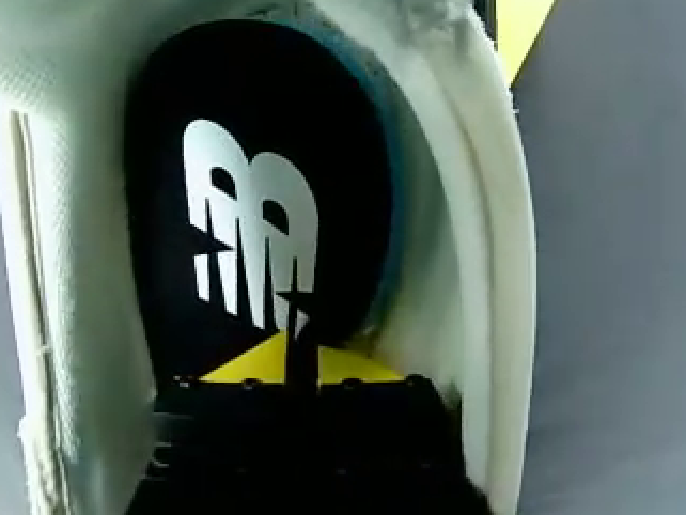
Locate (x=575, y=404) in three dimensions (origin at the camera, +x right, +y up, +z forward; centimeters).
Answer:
(8.2, -5.5, 13.8)

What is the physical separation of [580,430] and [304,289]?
117 mm

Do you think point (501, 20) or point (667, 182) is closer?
point (501, 20)

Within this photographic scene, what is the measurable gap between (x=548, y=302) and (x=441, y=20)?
0.335 feet

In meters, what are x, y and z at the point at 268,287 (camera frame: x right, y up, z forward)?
(-0.019, -0.008, 0.113)

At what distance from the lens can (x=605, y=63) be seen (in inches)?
4.05

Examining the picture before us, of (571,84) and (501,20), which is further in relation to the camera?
(571,84)

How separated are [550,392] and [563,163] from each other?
76mm

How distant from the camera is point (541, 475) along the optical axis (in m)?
0.150

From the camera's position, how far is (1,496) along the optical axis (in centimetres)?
24.6

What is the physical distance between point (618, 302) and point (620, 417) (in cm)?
5.1

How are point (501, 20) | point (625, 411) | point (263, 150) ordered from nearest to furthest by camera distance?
point (501, 20) < point (263, 150) < point (625, 411)

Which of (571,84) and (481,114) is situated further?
(571,84)

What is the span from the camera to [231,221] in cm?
10.9

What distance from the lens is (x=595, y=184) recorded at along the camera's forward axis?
115mm

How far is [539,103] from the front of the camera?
0.110 m

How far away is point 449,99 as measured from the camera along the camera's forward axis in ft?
0.175

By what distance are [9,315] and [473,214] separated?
0.208m

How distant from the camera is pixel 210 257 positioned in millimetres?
112

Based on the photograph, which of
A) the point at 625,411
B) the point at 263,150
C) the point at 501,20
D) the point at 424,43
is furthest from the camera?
the point at 625,411

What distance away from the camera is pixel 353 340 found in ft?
0.388

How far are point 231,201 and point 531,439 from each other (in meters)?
0.131

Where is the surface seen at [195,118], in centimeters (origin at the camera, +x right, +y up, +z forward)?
(-3.5, 3.3, 10.0)
